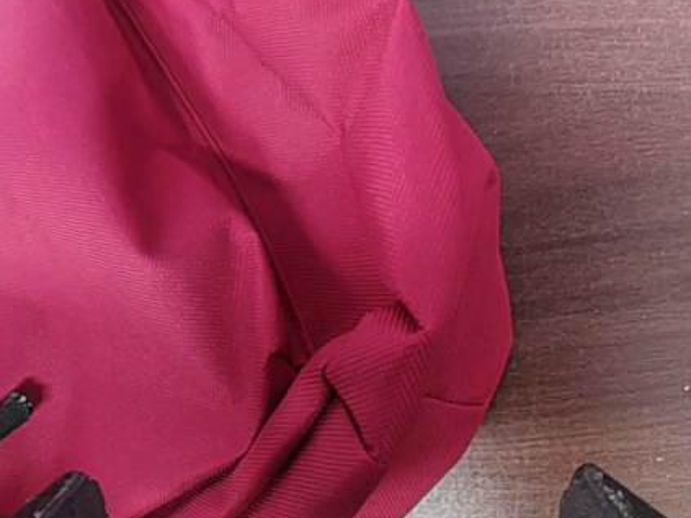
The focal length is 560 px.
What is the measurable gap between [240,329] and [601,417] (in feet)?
0.385

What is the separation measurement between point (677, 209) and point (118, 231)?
177 mm

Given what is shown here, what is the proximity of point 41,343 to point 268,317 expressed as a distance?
0.256 ft

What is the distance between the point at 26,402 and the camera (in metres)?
0.162

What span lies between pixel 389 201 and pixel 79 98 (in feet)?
0.353

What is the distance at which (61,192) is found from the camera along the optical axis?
153 mm

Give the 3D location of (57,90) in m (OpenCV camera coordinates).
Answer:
(-0.093, -0.053, 0.157)

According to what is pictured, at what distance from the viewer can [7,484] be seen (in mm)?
164

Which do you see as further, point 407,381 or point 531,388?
point 531,388

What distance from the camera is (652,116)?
0.548ft

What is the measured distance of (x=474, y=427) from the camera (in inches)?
6.13

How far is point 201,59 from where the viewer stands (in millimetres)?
159

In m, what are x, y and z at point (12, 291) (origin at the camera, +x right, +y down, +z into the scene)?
(-0.111, 0.013, 0.162)

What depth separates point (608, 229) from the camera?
16.8 cm

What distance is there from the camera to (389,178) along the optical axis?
121 millimetres

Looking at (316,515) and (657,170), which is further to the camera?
(657,170)

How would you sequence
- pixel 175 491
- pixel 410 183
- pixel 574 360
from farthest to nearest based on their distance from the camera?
pixel 574 360, pixel 175 491, pixel 410 183

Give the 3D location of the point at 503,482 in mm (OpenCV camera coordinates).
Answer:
(52, 74, 169)

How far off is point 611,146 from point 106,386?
18.0 cm

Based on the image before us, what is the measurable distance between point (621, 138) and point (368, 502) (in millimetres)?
139

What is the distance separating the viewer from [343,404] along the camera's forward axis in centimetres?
12.6

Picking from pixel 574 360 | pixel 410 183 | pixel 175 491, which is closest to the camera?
pixel 410 183
